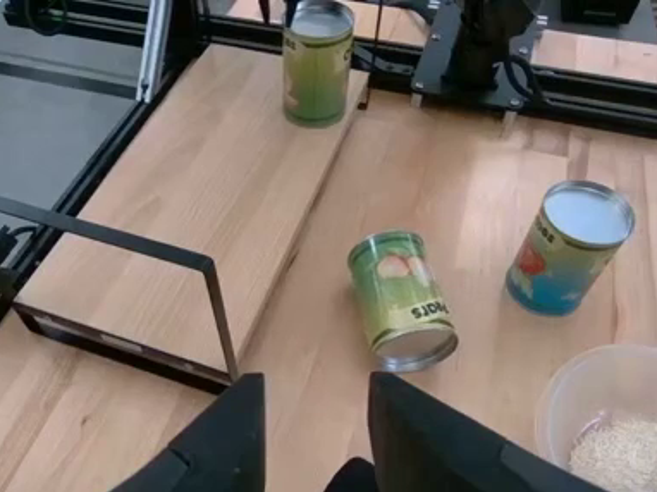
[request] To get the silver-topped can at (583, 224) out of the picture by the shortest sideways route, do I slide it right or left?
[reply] Right
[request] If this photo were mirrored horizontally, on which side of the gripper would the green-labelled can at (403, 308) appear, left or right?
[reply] Left
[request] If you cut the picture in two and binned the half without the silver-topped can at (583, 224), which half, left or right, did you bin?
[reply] Left
